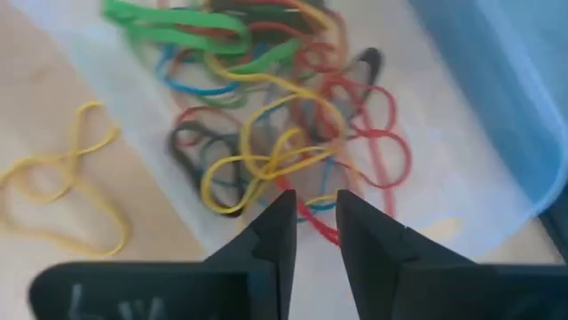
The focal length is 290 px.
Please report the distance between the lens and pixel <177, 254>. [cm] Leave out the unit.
17
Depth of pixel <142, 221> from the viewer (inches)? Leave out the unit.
7
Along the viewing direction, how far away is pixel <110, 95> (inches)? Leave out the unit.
7
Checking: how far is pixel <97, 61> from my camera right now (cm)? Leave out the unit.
16
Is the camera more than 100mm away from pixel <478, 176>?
yes
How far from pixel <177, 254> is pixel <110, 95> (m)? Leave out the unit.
0.10
